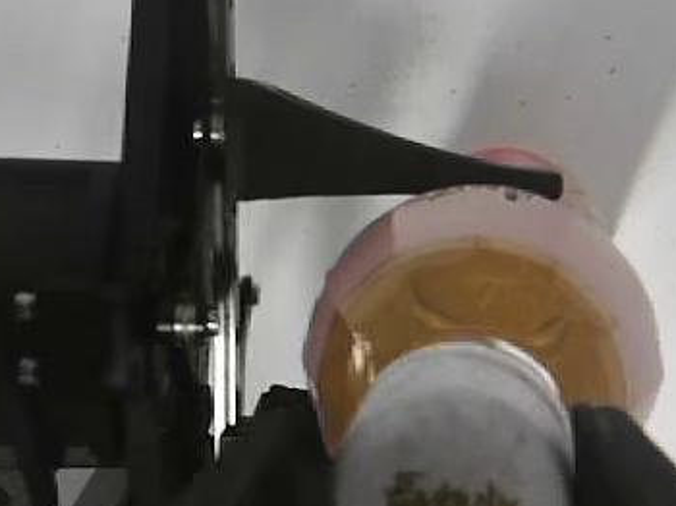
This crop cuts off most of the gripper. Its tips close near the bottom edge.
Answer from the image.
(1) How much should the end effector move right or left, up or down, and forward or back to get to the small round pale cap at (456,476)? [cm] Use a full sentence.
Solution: Relative to the jaws and in their own frame, the small round pale cap at (456,476) is 0.2 centimetres right, 0.6 centimetres up and 0.7 centimetres back.
